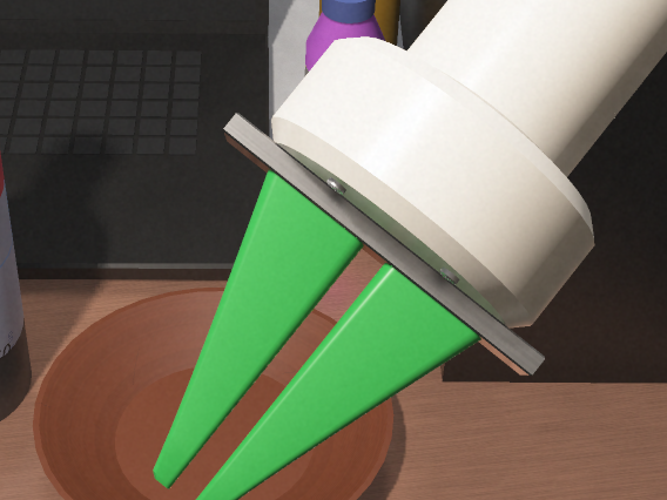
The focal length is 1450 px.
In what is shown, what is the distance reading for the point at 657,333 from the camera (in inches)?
28.72

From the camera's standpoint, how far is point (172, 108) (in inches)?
35.42

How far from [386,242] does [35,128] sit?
562mm

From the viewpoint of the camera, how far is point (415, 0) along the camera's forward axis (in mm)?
906

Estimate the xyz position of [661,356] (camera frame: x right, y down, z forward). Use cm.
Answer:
(16.7, 5.4, 74.0)

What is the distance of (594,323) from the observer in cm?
72.4

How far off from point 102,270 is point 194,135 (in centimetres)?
12.7

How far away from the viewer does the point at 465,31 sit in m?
0.348

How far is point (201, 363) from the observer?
1.170 feet

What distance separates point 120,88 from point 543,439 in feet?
1.191

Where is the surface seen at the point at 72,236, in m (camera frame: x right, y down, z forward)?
(-0.146, -0.008, 0.805)

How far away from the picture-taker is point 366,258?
0.818m

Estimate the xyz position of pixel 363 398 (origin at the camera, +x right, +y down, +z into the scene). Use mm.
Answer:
(7, 36, 356)

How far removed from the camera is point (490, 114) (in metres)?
0.327

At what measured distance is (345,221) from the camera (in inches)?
14.00
